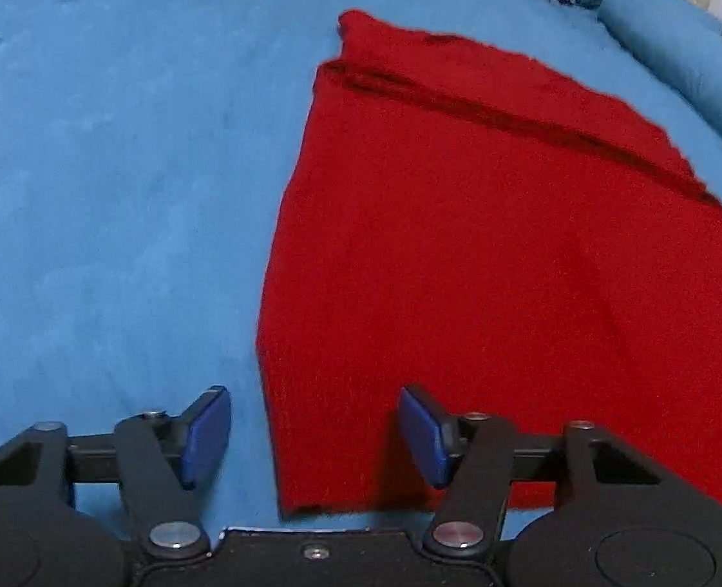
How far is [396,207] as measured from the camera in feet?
0.863

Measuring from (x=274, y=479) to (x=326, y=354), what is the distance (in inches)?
2.15

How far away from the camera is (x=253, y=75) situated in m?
0.337

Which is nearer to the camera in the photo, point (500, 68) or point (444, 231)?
point (444, 231)

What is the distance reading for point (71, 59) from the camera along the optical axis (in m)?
0.297

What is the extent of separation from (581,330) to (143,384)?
212 mm

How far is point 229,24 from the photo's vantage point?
0.407m

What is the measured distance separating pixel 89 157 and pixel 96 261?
0.264 ft

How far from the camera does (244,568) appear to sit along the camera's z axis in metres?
0.055

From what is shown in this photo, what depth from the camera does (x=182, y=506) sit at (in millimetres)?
68

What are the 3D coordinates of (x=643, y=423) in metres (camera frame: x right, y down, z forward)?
(0.144, 0.065, 0.207)

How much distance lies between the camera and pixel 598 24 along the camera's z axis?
1106mm

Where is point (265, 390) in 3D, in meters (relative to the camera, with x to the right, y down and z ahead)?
(-0.035, 0.036, 0.173)

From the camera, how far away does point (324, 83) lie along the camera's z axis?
35.1cm

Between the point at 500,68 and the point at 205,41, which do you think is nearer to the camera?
the point at 205,41

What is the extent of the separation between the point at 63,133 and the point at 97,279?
123 millimetres

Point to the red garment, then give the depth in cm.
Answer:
[515,259], 25.9 cm

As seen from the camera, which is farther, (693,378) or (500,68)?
(500,68)

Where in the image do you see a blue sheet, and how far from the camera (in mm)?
(32, 176), 204 mm
